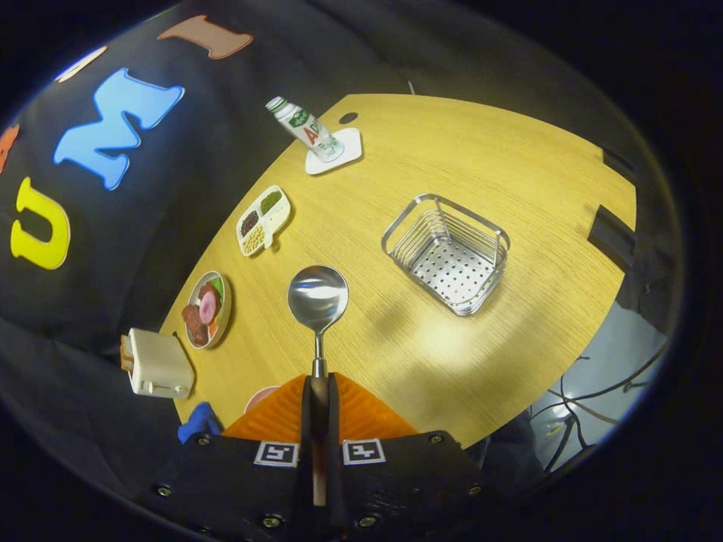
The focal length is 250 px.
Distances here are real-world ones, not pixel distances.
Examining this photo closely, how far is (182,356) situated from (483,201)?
65.0cm

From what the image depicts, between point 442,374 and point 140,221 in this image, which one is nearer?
point 442,374

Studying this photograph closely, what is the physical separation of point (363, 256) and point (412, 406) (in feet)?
0.713

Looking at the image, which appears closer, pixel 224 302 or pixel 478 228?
pixel 478 228

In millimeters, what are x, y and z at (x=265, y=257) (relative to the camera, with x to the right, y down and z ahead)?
(-172, -30, 422)

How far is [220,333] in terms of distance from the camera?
37.3 centimetres

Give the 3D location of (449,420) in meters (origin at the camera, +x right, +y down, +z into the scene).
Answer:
(0.092, 0.160, 0.184)

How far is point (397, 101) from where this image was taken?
1.687ft

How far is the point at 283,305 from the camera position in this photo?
1.154 feet

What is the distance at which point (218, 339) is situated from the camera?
1.228 ft

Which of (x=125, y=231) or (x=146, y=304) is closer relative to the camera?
(x=125, y=231)

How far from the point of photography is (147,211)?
16.27 inches

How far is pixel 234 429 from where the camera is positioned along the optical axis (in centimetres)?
7.1

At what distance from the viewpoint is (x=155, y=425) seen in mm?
404

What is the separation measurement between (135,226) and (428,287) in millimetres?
655

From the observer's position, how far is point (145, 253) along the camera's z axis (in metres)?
0.462

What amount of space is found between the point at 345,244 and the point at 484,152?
28.9cm

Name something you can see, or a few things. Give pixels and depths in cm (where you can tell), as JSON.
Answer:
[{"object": "white toaster", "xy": [159, 365], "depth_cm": 33.0}, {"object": "black cloth wall", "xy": [150, 226], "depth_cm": 43.6}, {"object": "white coaster", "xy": [337, 153], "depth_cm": 45.2}, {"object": "spoon", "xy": [318, 297]}, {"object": "wooden bench", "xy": [436, 354], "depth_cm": 22.8}, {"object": "small bottle", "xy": [306, 129], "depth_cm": 37.9}]
